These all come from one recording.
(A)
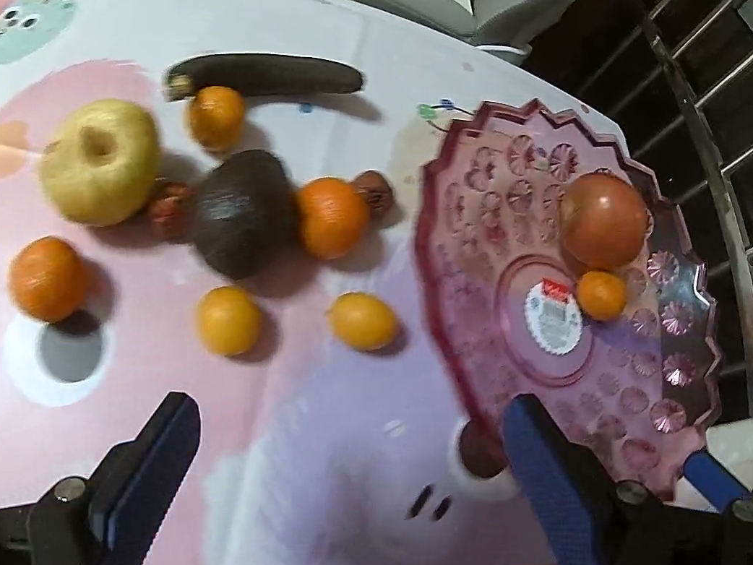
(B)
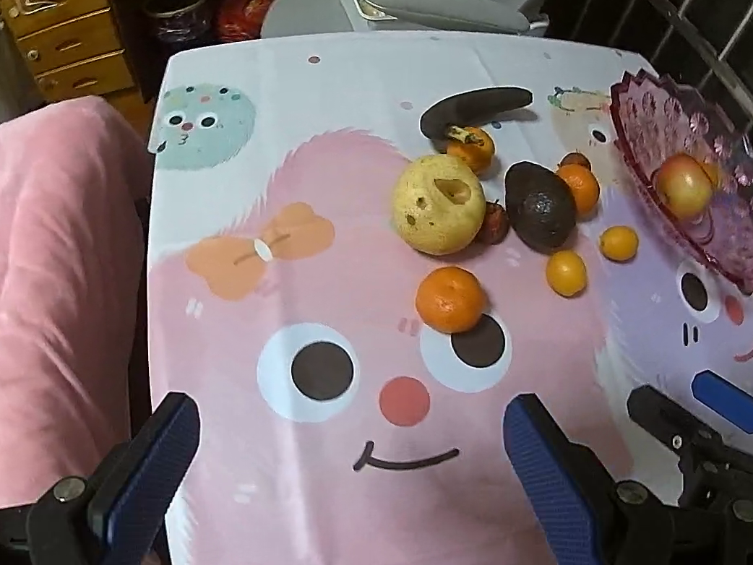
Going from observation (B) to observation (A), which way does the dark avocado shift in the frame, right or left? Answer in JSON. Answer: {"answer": "left"}
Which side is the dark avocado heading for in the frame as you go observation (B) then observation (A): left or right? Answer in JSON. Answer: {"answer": "left"}
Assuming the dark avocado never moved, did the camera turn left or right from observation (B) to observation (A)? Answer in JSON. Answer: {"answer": "right"}
